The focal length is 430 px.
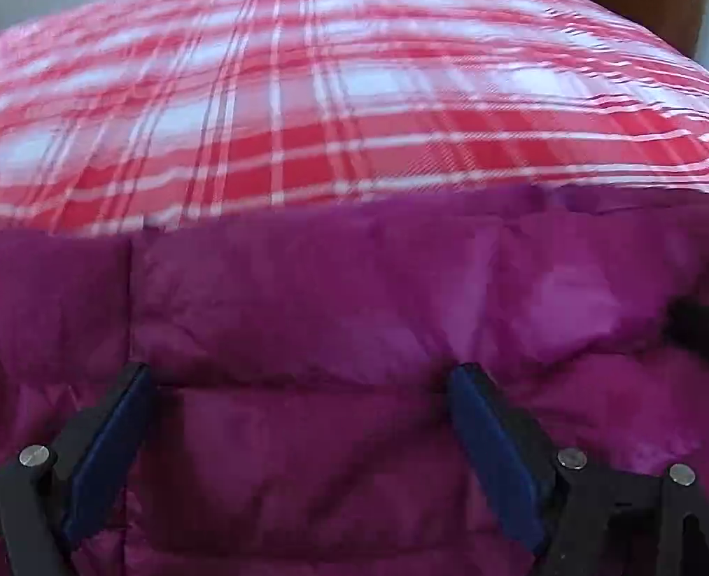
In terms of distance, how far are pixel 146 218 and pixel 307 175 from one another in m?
0.103

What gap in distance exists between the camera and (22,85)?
39.7 cm

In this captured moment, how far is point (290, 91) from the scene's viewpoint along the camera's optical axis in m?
0.325

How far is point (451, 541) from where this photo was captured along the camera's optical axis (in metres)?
0.118

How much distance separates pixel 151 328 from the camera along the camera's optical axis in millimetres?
141

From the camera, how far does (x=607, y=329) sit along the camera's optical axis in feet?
0.480

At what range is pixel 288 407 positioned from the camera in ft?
0.446

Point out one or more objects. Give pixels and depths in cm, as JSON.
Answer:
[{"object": "purple padded jacket", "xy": [367, 301], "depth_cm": 14.3}]

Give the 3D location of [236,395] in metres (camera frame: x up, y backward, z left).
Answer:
(-0.036, -0.137, 0.039)

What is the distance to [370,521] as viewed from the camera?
12.1cm

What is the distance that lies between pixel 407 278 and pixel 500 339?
4.1 centimetres

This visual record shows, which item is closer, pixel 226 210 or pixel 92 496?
pixel 92 496

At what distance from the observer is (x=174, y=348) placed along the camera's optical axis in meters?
0.138

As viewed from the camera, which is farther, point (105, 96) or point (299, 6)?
point (299, 6)

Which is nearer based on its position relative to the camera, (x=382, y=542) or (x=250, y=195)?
(x=382, y=542)

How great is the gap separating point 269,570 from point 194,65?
43.6 cm

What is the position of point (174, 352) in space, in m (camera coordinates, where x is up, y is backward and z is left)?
(-0.023, -0.138, 0.061)

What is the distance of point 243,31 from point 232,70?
0.392 ft
